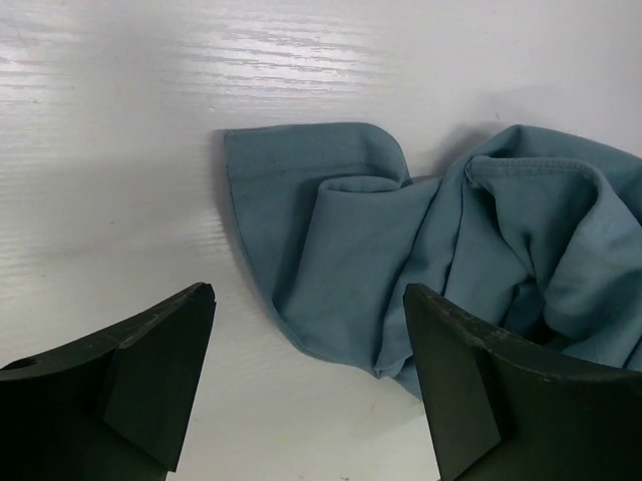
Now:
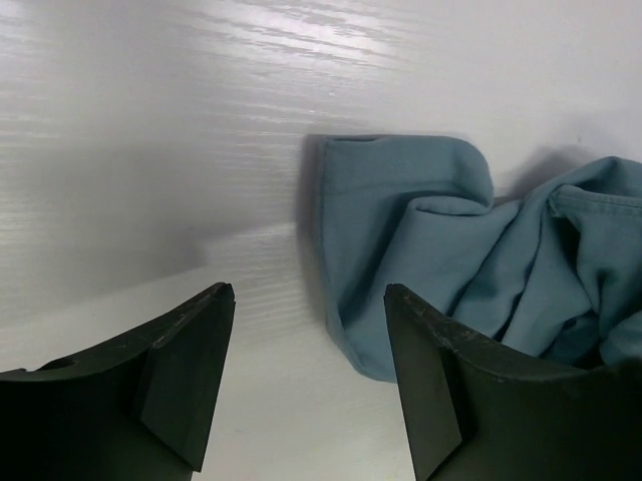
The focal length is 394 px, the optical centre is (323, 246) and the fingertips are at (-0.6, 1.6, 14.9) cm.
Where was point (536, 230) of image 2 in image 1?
[457, 202]
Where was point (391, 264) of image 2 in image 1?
[314, 244]
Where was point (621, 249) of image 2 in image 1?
[531, 208]
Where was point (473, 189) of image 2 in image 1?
[385, 167]
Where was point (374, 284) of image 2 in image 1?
[301, 265]
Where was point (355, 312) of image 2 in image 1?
[287, 294]
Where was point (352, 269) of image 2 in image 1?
[277, 253]
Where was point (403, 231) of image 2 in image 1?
[319, 212]
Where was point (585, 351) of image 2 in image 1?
[535, 318]
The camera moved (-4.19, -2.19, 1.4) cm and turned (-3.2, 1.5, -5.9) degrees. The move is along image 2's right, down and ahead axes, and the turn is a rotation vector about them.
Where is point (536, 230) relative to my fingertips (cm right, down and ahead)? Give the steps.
In image 1: (457, 202)
Lens distortion: small
With the camera's turn undone = (457, 202) rotated by (3.2, -1.5, 5.9) degrees = (451, 194)
Shift in x = 451 - 536 = -85 px
Pixels from centre = 451 - 323 = 128 px
Depth = (focal length × move right - pixels from centre × move ahead) / shift = (394 × (-4.19) - 128 × 1.4) / (-85) = (-1650.86 - 179.2) / (-85) = -1830.06 / (-85) = 21.5 cm
Right of the camera = (x - centre x) × depth / focal length = (536 - 323) × 21.5 / 394 = 11.6 cm
Down from the camera = (y - centre y) × depth / focal length = (230 - 246) × 21.5 / 394 = -0.9 cm
Offset = (right, down, depth) - fingertips = (11.6, -0.9, 21.5) - (-0.6, 1.6, 14.9) = (12.2, -2.5, 6.6) cm
Between the fingers? no
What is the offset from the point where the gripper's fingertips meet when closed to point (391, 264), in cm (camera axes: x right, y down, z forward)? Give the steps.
In image 1: (314, 244)
Lens distortion: small
With the camera's turn undone = (314, 244) rotated by (3.2, -1.5, 5.9) degrees = (305, 221)
Shift in x = 305 - 391 = -86 px
Pixels from centre = 305 - 323 = -18 px
Depth = (focal length × move right - pixels from centre × move ahead) / shift = (394 × (-4.19) - (-18) × 1.4) / (-86) = (-1650.86 - (-25.2)) / (-86) = -1625.66 / (-86) = 18.9 cm
Right of the camera = (x - centre x) × depth / focal length = (391 - 323) × 18.9 / 394 = 3.3 cm
Down from the camera = (y - centre y) × depth / focal length = (264 - 246) × 18.9 / 394 = 0.9 cm
Offset = (right, down, depth) - fingertips = (3.3, 0.9, 18.9) - (-0.6, 1.6, 14.9) = (3.9, -0.7, 4.0) cm
Between the fingers? no
